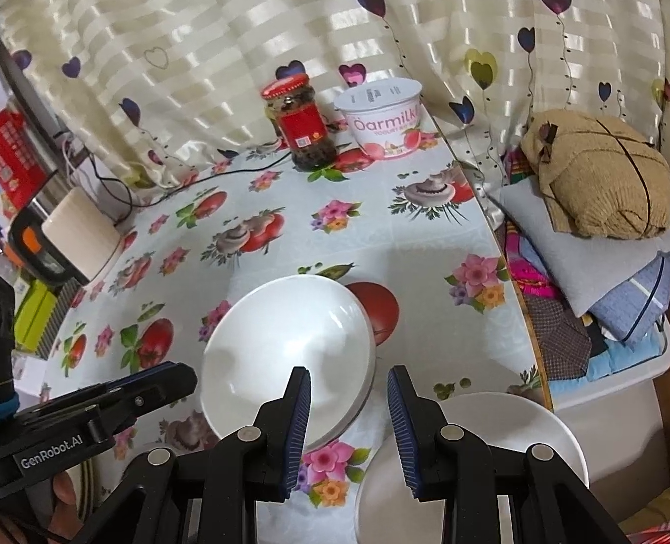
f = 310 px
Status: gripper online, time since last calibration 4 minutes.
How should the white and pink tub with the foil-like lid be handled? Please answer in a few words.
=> Gently, keeping it upright.
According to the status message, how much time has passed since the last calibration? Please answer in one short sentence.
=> The last calibration was 4 minutes ago.
Work out how far point 268,258 is from the camera's viewpoint. (Unit: cm) Roughly is fine. Digits only.
=> 33
Is the white plate @ 485,429 more in the foreground than point 256,356?
=> yep
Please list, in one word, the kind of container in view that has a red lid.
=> Jar
Measured from the camera, is point 436,254 farther than point 376,123?
=> nope
Camera distance of point 514,283 (cm)? Roughly is fine. Digits only.
=> 21
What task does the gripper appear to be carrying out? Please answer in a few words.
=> Handling dishes on a table.
